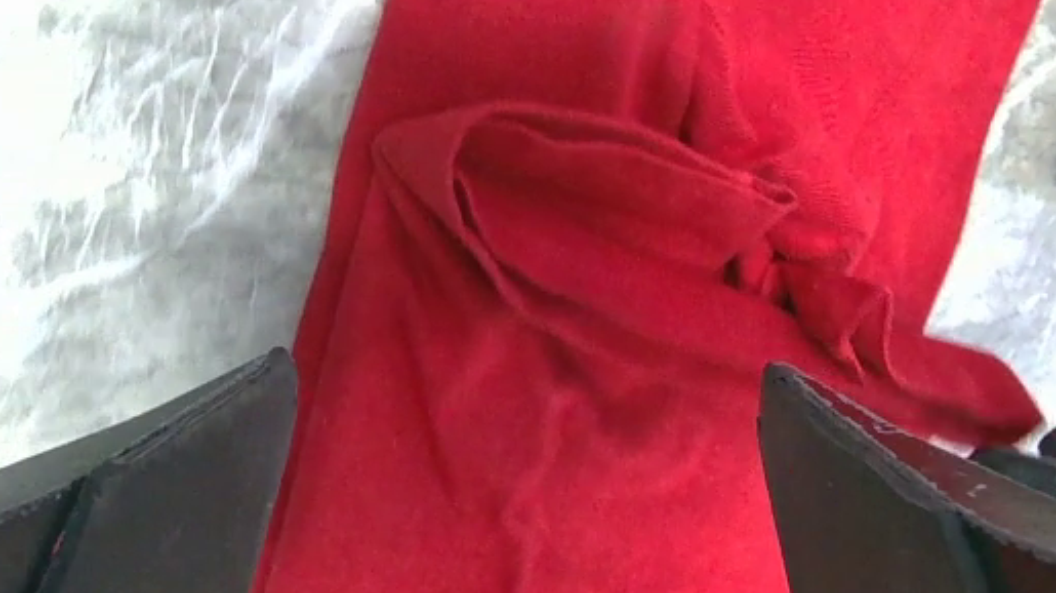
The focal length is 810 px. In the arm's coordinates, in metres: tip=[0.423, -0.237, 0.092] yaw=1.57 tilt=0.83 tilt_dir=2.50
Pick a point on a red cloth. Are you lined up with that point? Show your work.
Red cloth: pixel (704, 25)
Where the gripper would land if it went straight down: (404, 304)
Error right in the picture ≈ 0.075 m
Error up in the picture ≈ 0.068 m
Picture right, in the arm's axes = (cos(yaw), sin(yaw)) = (cos(1.57), sin(1.57)) = (0.001, 1.000)
Picture up, in the arm's axes = (-sin(yaw), cos(yaw)) = (-1.000, 0.001)
Move = error right * picture right + error up * picture up = 0.075 * (0.001, 1.000) + 0.068 * (-1.000, 0.001) = (-0.068, 0.075) m
New position = tip + move = (0.423, -0.237) + (-0.068, 0.075) = (0.355, -0.162) m
Distance to move = sqrt((-0.068)^2 + 0.075^2) = 0.101 m
Lined up (within 0.02 m)? 0.101 >= 0.02, so no
